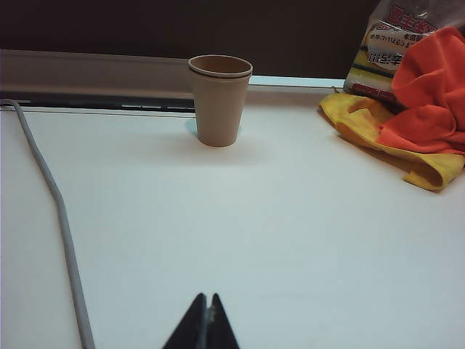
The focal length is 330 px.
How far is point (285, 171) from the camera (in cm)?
39.3
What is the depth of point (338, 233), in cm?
31.3
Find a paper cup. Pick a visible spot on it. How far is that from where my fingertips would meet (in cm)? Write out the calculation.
Where the fingertips would meet: pixel (205, 302), depth ~ 9.6 cm
Paper cup: pixel (219, 101), depth ~ 39.0 cm
Forward = object depth - fingertip depth = 39.0 - 9.6 = 29.4 cm
Right of the fingertips ~ -1.2 cm
Down from the fingertips ~ -12.2 cm
Distance = sqrt(forward**2 + right**2 + down**2) = sqrt(29.4**2 + (-1.2)**2 + (-12.2)**2) = 31.9 cm
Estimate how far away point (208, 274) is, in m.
0.262
